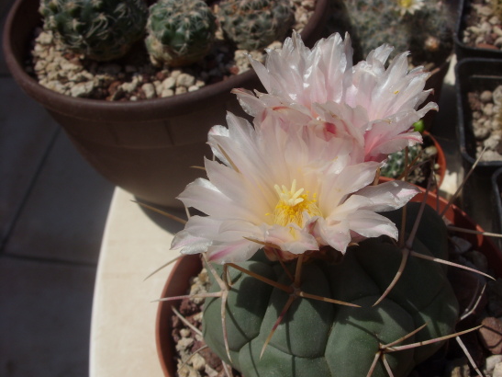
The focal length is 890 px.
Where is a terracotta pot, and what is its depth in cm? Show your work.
Pixel: (438, 160)
Endpoints: (380, 181), (443, 154)
Apparent size = √((443 − 380)² + (181 − 154)²) = 69 px
Physical size ≈ 3.1 cm
Distance from the camera = focal length × physical size / apparent size = 890 × 3.1 / 69 = 40.0 cm
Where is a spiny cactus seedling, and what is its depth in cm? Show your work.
Pixel: (333, 325)
Endpoints: (212, 349), (449, 285)
Apparent size = √((449 − 212)² + (349 − 285)²) = 245 px
Physical size ≈ 7.1 cm
Distance from the camera = focal length × physical size / apparent size = 890 × 7.1 / 245 = 25.8 cm
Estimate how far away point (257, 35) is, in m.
0.372
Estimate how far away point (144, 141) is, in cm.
34.2
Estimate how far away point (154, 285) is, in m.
0.358
